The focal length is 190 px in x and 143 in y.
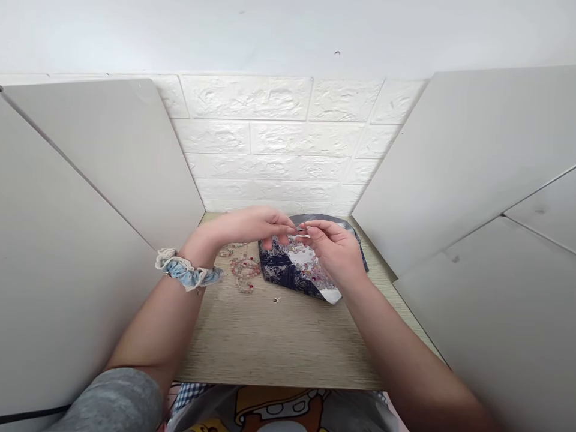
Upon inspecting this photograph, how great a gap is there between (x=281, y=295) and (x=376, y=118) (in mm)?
421

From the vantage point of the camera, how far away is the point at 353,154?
1.281 ft

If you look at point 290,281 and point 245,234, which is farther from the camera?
point 290,281

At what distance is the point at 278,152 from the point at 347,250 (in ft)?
0.887

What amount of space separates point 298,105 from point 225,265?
1.278ft

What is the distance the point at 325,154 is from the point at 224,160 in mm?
200

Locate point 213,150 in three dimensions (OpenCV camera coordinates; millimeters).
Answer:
(-145, -169, 359)

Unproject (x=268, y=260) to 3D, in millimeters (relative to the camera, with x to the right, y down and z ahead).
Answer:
(-38, 110, 353)

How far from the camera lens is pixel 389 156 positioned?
0.375 meters

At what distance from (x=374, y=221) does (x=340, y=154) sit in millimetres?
197

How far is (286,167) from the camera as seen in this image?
1.323 feet

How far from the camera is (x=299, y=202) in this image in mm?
492

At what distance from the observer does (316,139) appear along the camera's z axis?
35.9 centimetres

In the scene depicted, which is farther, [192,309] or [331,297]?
[331,297]

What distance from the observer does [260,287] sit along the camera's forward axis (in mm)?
331

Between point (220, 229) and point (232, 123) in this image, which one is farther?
point (232, 123)

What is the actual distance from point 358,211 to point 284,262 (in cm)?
26.2

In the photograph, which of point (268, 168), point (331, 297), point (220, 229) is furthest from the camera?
point (268, 168)

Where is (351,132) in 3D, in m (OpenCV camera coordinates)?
(0.109, -0.194, 0.352)

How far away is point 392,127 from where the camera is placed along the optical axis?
35.3cm

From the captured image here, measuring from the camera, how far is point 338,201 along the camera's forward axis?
1.626 ft

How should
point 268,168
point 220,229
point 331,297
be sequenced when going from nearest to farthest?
point 220,229, point 331,297, point 268,168

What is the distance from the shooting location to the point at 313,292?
0.314m
